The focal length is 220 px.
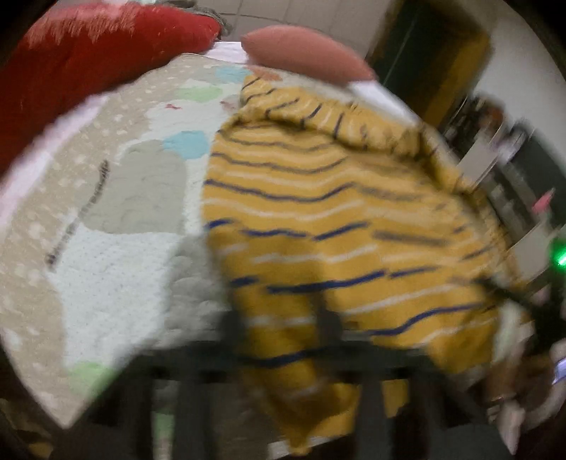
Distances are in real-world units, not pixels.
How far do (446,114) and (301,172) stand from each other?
2.803 m

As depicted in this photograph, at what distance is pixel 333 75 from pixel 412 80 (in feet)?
9.965

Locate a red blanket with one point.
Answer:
(88,60)

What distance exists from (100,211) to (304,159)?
0.194 m

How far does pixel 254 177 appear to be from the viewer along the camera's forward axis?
17.5 centimetres

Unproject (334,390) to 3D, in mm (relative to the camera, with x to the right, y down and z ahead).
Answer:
(30, 83, 95)

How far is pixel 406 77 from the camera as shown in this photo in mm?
2186

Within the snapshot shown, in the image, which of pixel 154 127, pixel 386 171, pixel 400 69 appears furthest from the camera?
pixel 400 69

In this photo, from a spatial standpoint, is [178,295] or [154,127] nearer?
[178,295]

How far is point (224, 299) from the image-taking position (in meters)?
0.121

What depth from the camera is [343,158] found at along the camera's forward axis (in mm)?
204

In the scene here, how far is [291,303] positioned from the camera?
0.117m

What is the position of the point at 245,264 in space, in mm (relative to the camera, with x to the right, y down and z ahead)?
(-20, 16, 126)

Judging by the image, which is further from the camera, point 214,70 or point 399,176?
point 214,70

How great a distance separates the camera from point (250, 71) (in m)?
0.392

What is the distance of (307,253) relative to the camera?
0.139 metres

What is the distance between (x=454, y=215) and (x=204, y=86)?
0.472 m

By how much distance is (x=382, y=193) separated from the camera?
18.7 centimetres
